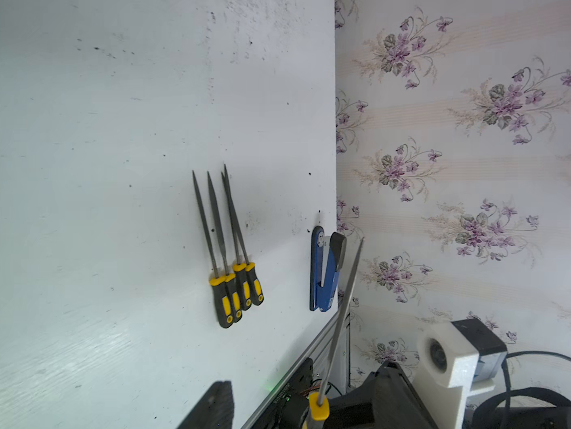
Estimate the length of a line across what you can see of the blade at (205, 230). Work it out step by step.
True size ~ 11.4 cm
Endpoints: (192, 171), (217, 277)
Size in pixels = sqrt((217 - 192)**2 + (277 - 171)**2) = 109 px
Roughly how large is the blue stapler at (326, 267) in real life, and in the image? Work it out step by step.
True size ~ 13.9 cm
Endpoints: (324, 311), (328, 236)
Size in pixels = sqrt((328 - 324)**2 + (311 - 236)**2) = 75 px
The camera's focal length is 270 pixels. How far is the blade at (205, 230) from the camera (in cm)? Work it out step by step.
Depth = focal length * true size / size in pixels = 270 * 11.4 / 109 = 28.2 cm
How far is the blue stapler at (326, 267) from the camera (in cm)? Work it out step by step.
Depth = focal length * true size / size in pixels = 270 * 13.9 / 75 = 50.0 cm
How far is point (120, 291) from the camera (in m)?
0.236
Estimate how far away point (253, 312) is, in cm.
39.6
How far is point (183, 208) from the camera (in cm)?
27.9
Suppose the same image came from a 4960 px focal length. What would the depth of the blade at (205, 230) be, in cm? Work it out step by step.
Depth = focal length * true size / size in pixels = 4960 * 11.4 / 109 = 518.8 cm
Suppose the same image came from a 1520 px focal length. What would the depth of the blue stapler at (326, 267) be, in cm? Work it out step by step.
Depth = focal length * true size / size in pixels = 1520 * 13.9 / 75 = 281.7 cm
